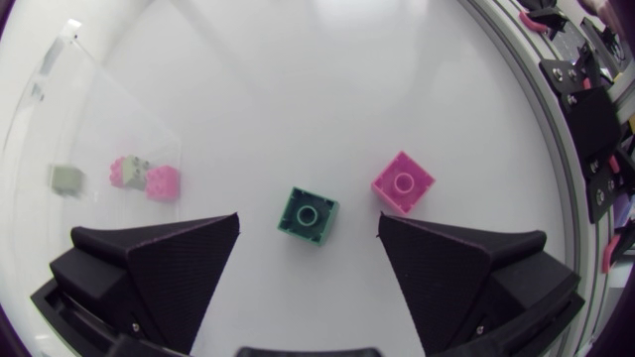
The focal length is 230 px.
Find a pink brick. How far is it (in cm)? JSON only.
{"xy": [404, 181], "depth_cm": 13.8}
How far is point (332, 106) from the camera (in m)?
0.185
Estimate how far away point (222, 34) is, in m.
0.263
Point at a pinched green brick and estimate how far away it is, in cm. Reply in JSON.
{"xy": [310, 213], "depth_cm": 15.0}
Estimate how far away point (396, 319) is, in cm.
12.4
